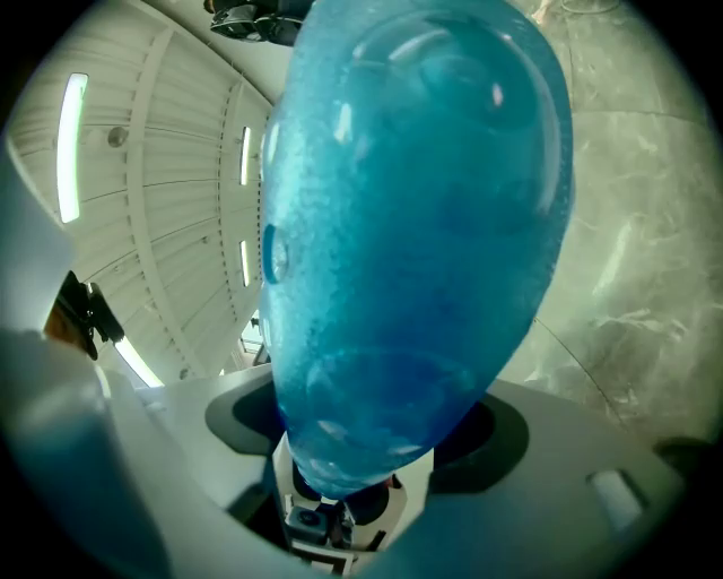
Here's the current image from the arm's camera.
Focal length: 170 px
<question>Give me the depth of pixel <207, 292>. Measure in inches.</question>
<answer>107.3 in</answer>
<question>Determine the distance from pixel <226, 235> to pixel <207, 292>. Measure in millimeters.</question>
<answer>1274 mm</answer>
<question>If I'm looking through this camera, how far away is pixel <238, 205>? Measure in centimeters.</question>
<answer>323.0 cm</answer>
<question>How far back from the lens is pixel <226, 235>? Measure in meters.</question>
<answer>3.073 m</answer>
